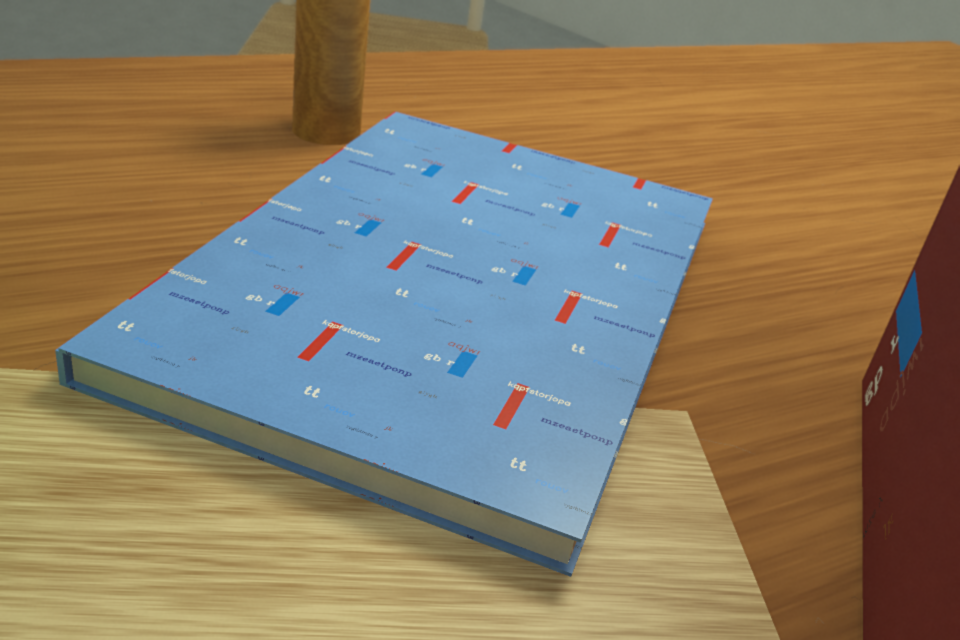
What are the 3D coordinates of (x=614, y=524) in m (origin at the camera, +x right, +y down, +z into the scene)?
(0.030, 0.045, 0.208)

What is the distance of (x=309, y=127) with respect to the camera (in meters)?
0.355

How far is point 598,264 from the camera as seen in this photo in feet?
0.932

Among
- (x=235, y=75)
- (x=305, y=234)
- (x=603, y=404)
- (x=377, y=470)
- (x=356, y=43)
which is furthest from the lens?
(x=235, y=75)

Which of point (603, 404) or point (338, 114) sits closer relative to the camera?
point (603, 404)

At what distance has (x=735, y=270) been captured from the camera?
12.53 inches

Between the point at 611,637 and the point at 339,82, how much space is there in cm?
23.4

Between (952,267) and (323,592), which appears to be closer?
(323,592)

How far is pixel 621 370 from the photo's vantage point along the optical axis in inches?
9.40

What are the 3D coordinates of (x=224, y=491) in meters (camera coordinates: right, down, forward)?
(-0.054, 0.037, 0.200)

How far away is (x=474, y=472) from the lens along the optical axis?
7.85 inches

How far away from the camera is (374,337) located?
23.6cm

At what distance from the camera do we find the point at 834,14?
2959 mm

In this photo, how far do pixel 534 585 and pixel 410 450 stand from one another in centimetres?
3.9

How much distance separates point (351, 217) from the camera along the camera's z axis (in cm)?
28.7

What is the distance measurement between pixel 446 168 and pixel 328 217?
58mm

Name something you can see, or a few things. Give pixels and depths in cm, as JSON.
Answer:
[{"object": "book", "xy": [418, 331], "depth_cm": 24.1}]

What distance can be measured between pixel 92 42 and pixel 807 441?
3.034 metres
